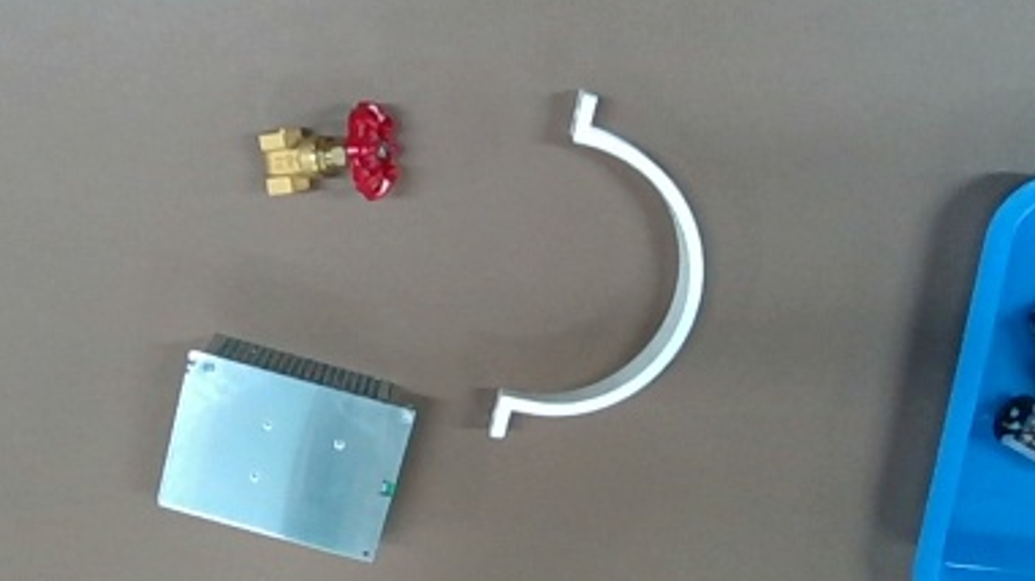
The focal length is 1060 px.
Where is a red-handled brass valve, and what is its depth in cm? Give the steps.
Location: (294, 156)
Opposite edges: (262, 150), (397, 150)
Size in the image = 397 - 262 = 135 px
Real size ~ 7.4 cm
Distance = focal length * real size / size in the image = 1060 * 7.4 / 135 = 58.1 cm
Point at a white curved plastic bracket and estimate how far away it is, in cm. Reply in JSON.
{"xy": [639, 373], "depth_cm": 58.2}
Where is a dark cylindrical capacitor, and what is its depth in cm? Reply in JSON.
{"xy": [1025, 427], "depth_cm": 57.1}
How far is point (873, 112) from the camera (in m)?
0.565
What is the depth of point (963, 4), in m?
0.549
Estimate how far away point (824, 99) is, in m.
0.565
